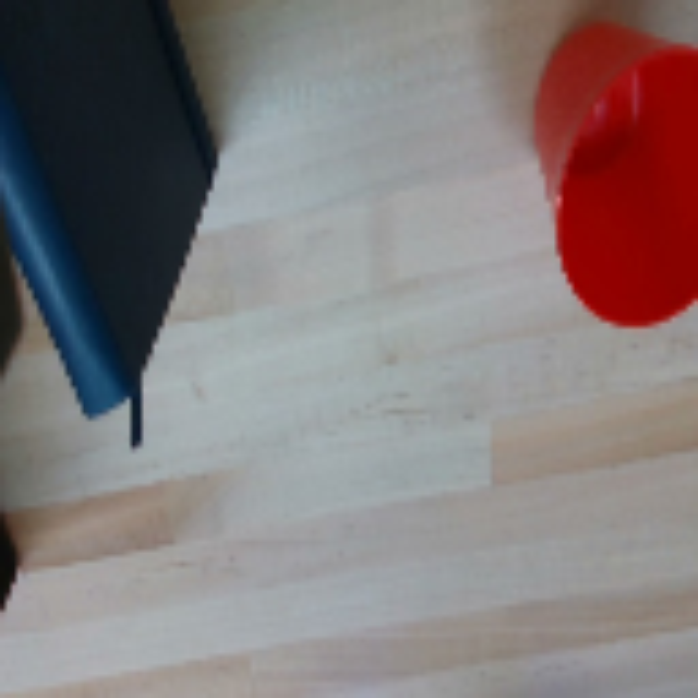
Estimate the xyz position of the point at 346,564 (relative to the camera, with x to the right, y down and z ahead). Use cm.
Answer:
(-0.2, 10.3, 42.8)

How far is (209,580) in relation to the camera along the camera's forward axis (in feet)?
1.417

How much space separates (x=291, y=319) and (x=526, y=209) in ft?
0.421

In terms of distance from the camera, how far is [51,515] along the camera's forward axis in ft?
1.345

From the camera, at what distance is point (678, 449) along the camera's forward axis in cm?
39.7

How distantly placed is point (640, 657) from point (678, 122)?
0.290 meters

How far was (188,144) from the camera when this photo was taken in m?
0.289

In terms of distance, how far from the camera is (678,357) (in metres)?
0.373

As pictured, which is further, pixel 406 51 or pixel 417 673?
pixel 417 673

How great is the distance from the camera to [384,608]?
1.453 ft

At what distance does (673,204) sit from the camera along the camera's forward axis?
0.295 m

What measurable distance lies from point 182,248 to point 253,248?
0.091 metres

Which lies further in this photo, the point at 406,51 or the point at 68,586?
the point at 68,586

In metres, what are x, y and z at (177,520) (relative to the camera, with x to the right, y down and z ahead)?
(-0.106, 0.080, 0.413)

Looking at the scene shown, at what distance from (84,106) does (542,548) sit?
13.16 inches

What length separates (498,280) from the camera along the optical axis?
35.5cm

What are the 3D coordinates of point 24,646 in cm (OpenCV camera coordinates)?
(-21.7, 14.9, 45.3)

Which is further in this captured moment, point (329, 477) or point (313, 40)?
point (329, 477)

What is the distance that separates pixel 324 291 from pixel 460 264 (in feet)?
0.237

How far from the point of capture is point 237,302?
1.171 ft

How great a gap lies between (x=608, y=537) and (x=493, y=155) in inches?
8.02
